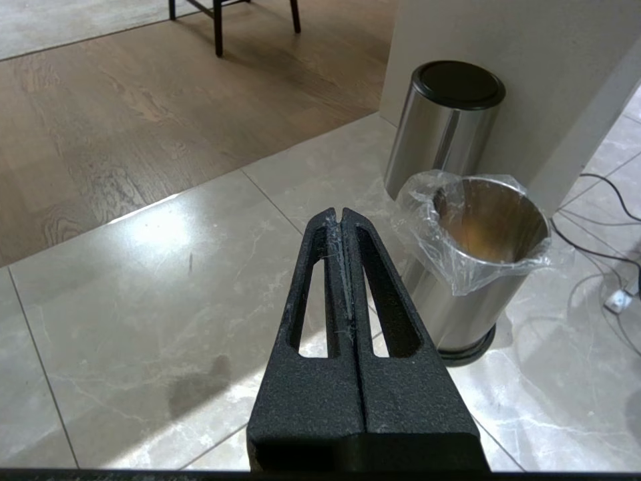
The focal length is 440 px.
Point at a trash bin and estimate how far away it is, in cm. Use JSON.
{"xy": [457, 92], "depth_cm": 92.4}
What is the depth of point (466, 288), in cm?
60.4
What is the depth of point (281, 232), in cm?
107.7
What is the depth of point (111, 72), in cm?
158.1
